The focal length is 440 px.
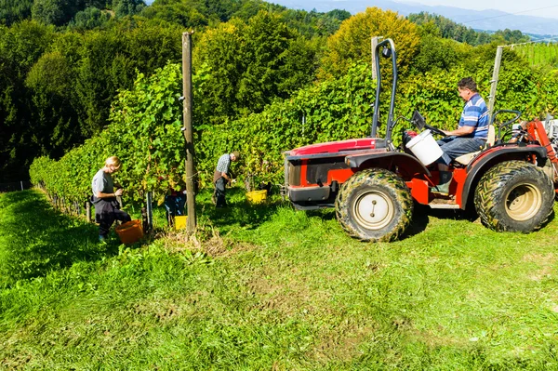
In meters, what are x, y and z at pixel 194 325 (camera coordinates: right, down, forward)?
(-0.72, 1.20, 3.78)

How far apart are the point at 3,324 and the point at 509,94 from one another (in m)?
10.4

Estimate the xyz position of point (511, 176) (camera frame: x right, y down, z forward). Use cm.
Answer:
(268, -11, 511)

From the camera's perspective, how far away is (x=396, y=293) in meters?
4.12

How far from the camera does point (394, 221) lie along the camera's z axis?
17.0 ft

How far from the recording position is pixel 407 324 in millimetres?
3639

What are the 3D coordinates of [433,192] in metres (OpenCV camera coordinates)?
(1.96, 0.08, 5.63)

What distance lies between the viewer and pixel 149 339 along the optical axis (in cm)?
361

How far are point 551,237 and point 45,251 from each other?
6.51 metres

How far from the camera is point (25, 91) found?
37000 mm

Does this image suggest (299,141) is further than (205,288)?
Yes

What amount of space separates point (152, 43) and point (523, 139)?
4126cm

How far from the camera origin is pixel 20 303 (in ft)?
14.3

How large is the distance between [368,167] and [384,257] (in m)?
1.18

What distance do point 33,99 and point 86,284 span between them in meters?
37.2

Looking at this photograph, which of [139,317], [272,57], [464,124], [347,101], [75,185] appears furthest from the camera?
[272,57]

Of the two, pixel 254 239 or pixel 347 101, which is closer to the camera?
pixel 254 239

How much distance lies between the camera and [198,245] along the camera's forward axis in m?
5.43

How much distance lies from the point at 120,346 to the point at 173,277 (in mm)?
1236

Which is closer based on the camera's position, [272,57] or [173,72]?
[173,72]

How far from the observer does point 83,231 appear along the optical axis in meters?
8.45

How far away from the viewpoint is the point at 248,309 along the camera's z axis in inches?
159

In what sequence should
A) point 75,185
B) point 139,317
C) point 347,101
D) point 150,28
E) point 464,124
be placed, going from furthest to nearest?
point 150,28
point 75,185
point 347,101
point 464,124
point 139,317
